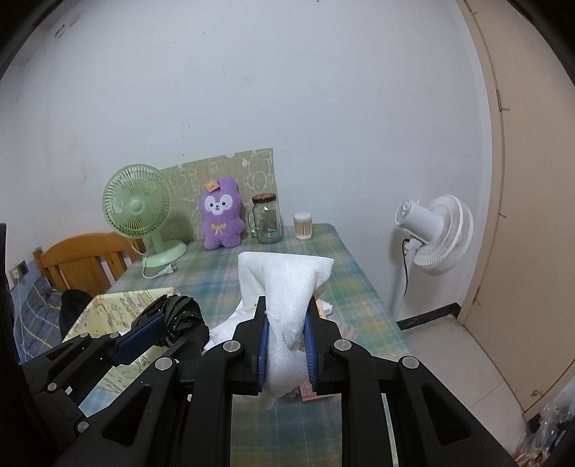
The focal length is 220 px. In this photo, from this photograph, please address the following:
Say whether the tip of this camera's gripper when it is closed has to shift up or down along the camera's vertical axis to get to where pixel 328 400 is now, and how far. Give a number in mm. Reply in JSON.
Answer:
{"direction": "down", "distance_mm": 154}

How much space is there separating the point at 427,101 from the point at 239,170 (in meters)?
0.781

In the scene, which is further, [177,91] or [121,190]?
[177,91]

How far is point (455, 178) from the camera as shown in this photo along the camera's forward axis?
72.9cm

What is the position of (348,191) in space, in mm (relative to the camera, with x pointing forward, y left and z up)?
(741, -220, 197)

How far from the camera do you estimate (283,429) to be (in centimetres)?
19.4

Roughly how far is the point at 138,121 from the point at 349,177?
787 mm

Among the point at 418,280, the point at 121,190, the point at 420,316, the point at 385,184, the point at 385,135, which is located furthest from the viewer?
the point at 420,316

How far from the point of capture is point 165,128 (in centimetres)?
59.5

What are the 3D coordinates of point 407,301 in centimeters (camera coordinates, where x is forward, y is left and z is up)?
(101.9, -64.2, -28.8)

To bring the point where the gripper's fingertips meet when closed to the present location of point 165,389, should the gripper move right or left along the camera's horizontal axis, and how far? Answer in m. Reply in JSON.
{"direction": "left", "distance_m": 0.039}

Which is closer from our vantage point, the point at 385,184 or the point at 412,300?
the point at 385,184

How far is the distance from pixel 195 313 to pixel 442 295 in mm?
1338

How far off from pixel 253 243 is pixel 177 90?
23.50 inches

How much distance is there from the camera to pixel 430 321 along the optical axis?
111.1 centimetres

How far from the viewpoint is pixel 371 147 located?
67.8 cm

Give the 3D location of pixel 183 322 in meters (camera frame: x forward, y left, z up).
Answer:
(0.129, 0.067, -0.049)

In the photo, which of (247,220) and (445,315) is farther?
(445,315)

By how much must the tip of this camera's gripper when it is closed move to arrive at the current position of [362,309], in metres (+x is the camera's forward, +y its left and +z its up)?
(0.239, -0.137, -0.074)

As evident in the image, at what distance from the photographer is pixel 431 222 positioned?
597 millimetres

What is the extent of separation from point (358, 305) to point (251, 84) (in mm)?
698

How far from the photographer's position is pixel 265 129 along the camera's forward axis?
0.638m

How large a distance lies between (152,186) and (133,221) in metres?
0.113

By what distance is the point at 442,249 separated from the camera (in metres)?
0.564

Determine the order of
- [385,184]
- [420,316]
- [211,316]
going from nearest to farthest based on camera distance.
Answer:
1. [211,316]
2. [385,184]
3. [420,316]

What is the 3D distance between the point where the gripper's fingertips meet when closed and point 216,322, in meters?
0.301

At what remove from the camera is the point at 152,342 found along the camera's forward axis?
0.409ft
